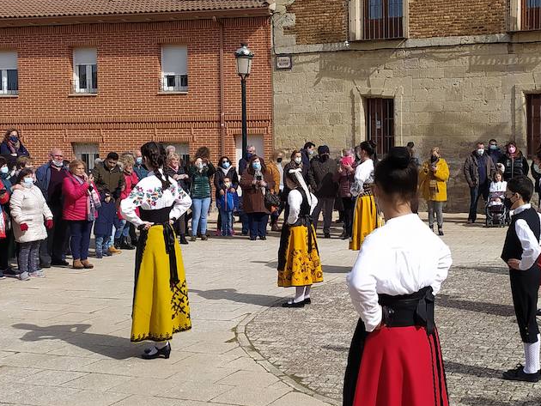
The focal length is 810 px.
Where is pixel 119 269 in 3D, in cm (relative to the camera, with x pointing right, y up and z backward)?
(-220, -98, -1219)

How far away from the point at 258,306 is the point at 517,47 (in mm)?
11024

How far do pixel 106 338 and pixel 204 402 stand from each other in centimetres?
233

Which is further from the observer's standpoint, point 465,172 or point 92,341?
point 465,172

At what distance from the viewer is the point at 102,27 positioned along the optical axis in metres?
22.3

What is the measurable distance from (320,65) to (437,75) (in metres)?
3.00

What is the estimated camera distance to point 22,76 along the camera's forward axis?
23.3 meters

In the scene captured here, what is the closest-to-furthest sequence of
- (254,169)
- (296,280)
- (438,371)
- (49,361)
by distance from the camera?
(438,371) → (49,361) → (296,280) → (254,169)

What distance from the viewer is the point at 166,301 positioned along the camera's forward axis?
679 cm

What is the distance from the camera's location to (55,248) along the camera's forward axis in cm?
1267

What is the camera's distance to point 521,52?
17368 mm

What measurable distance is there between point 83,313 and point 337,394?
4.05 metres

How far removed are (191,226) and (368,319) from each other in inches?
497

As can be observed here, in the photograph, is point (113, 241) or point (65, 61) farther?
point (65, 61)

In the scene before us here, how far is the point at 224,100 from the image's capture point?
21.1m

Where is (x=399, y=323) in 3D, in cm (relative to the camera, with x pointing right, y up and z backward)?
(54, -50, -336)

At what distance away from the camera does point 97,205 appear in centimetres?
1356

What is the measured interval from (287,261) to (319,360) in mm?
2329

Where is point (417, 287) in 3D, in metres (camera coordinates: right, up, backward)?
(0.62, -0.35, -3.33)

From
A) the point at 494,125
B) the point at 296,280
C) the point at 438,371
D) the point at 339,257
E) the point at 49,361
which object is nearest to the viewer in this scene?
the point at 438,371

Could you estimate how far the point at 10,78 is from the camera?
23602mm

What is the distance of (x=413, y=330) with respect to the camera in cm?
337

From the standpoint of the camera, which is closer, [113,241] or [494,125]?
[113,241]
